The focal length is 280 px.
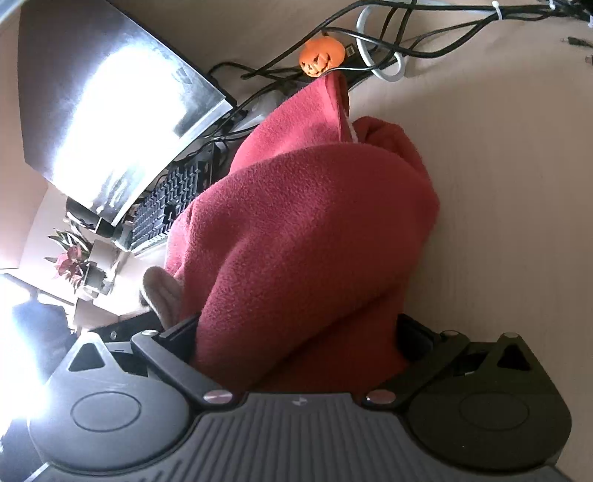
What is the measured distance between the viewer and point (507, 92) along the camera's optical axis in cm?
17.4

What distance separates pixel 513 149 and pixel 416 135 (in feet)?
0.320

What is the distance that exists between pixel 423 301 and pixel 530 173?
13.5 cm

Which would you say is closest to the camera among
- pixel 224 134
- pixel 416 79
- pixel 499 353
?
pixel 499 353

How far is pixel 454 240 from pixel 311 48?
0.281 meters

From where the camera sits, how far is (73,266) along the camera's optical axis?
35.07 inches

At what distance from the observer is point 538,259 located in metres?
0.137

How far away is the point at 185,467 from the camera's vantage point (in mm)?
36

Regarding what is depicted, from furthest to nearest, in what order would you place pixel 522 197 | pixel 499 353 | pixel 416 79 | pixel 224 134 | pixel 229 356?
pixel 224 134, pixel 416 79, pixel 522 197, pixel 229 356, pixel 499 353

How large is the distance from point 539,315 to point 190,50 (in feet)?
1.570

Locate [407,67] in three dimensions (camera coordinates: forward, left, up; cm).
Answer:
(26.3, -12.6, 23.0)

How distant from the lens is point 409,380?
2.53 inches

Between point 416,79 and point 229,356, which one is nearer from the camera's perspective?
point 229,356

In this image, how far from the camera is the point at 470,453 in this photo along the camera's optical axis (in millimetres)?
36

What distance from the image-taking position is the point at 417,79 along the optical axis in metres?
0.250

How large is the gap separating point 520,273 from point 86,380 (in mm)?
225

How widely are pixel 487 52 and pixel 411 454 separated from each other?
351 mm

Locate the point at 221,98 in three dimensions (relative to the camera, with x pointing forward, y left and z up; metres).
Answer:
(0.289, 0.101, 0.194)

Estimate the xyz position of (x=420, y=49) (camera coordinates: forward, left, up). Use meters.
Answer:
(0.240, -0.139, 0.246)

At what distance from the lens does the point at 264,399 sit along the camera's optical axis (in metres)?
0.058

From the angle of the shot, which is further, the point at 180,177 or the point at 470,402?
the point at 180,177

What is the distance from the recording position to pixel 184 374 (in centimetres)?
6.6

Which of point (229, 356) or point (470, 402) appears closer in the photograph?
point (470, 402)
